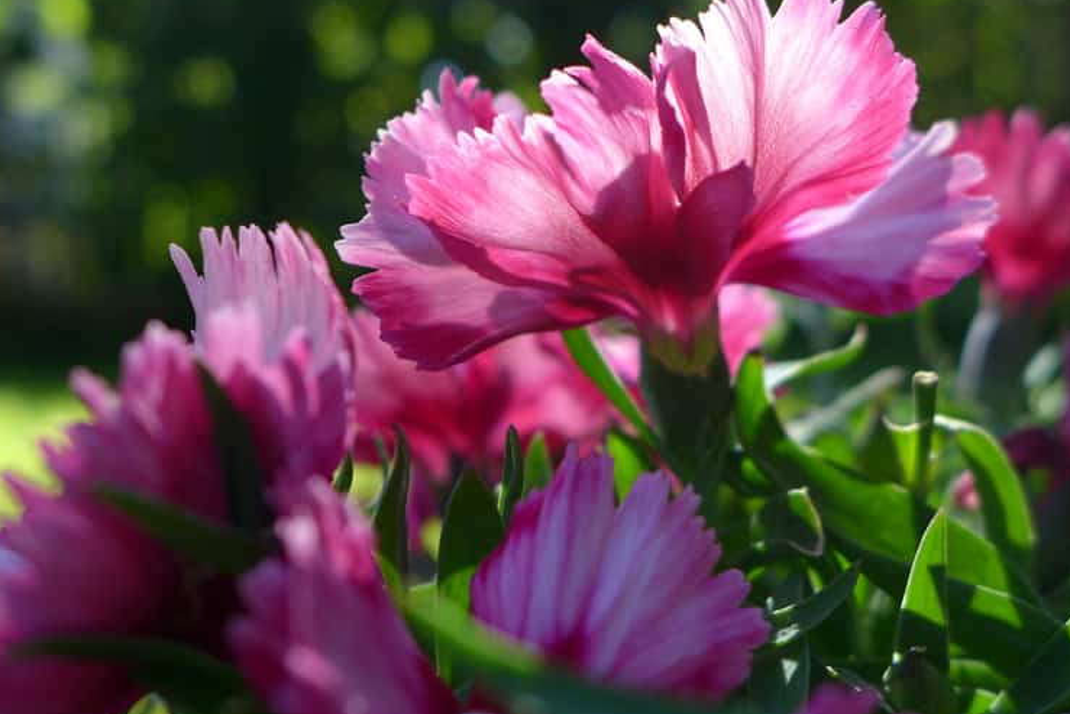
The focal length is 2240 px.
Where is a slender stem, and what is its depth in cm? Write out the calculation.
Location: (924, 430)
Edges: (921, 500), (925, 372)
Apparent size = √((925 - 921)² + (500 - 372)²) = 128 px
Real size ≈ 1.0 cm
Depth = focal length × real size / apparent size = 2240 × 1.0 / 128 = 17.5 cm
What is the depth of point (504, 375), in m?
0.206
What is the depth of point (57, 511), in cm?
12.1
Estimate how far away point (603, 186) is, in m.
0.155
